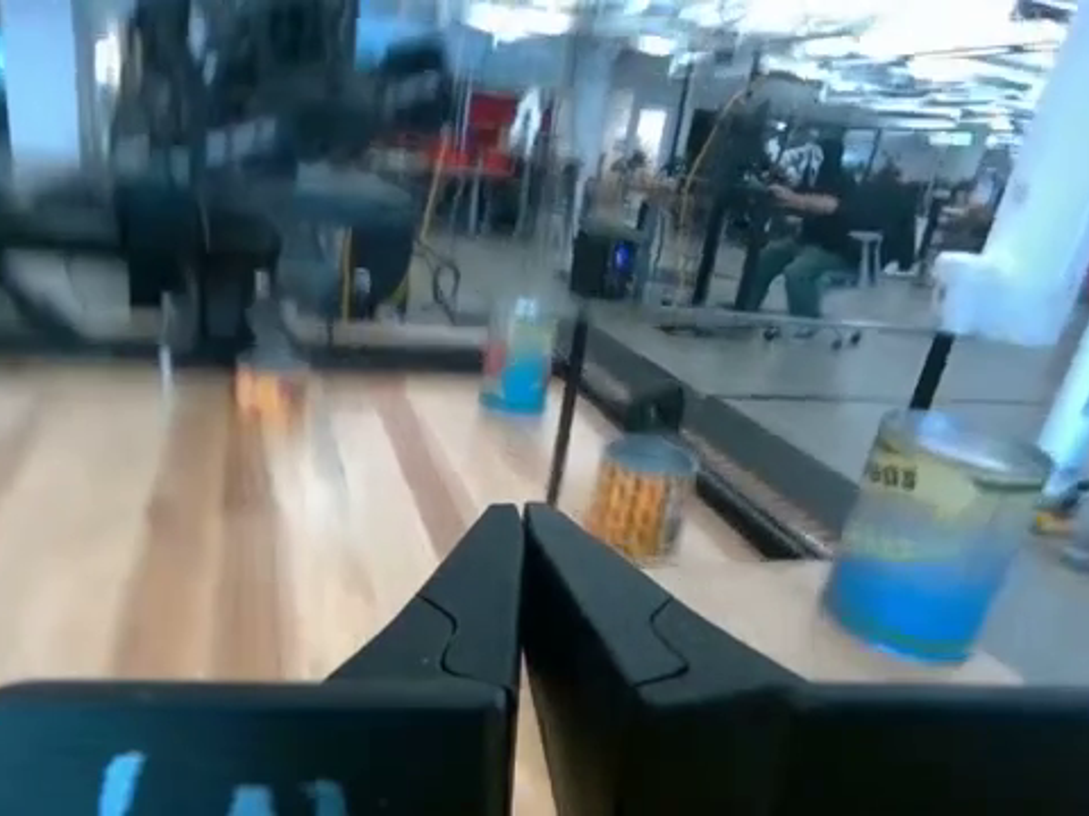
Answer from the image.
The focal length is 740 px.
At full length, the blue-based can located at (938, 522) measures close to 10.7 cm.
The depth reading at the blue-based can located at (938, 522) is 30.7 cm.
